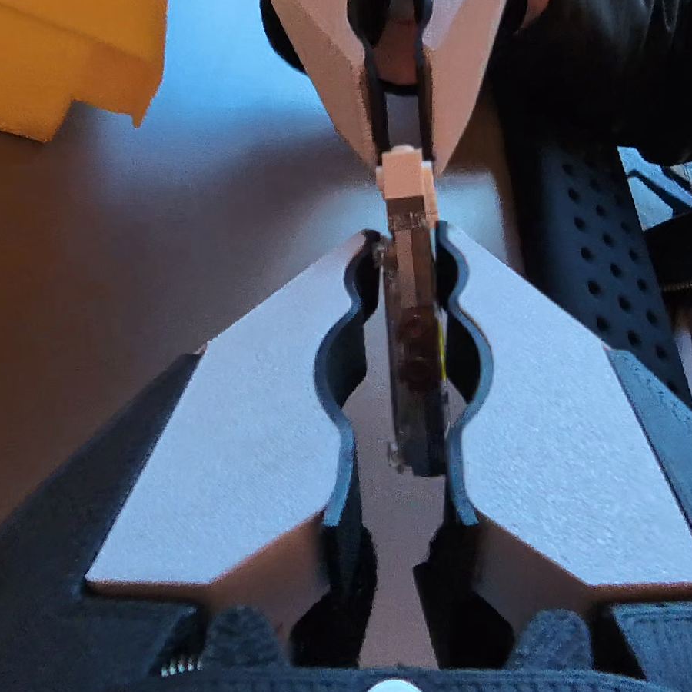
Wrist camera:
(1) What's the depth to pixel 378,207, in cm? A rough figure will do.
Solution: In camera coordinates, pixel 378,207 has a depth of 27 centimetres.
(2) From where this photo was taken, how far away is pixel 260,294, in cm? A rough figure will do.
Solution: Seen from the camera, pixel 260,294 lies at a depth of 22 centimetres.
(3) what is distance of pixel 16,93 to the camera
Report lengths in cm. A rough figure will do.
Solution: The distance from the camera to pixel 16,93 is 17 centimetres.
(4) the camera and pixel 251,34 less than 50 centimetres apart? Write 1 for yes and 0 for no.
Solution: 1
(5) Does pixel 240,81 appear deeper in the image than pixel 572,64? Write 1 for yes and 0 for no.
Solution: 0
